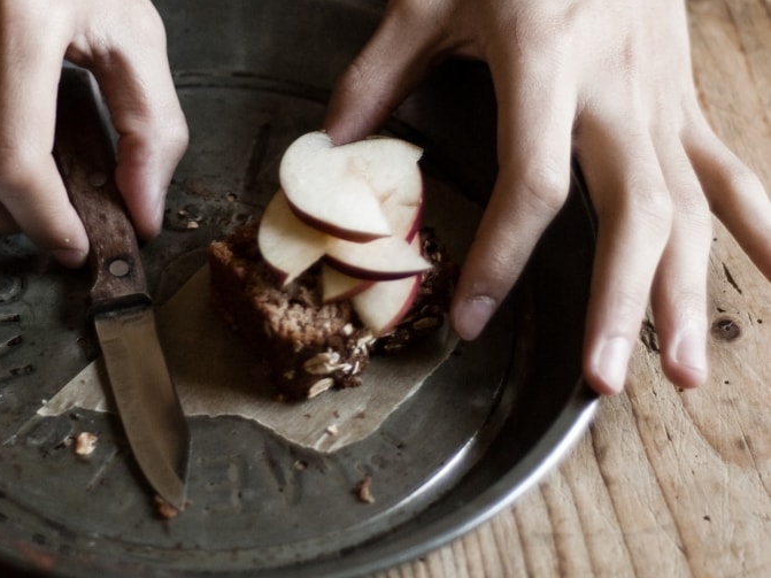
Q1. Grasp planning: width of the wooden knife handle near <98, 192>, in centimeters?
A1. 1.7 centimeters.

Q2. I need the width of the paring knife near <121, 294>. (in centimeters)
A2. 1.9 centimeters.

Q3. Do you know how wide the apple slice near <330, 190> is, in centimeters?
A3. 2.6 centimeters.

Q4. Along its longest axis, how long is the slice of cake near <313, 321>, in centimeters?
A4. 7.2 centimeters.

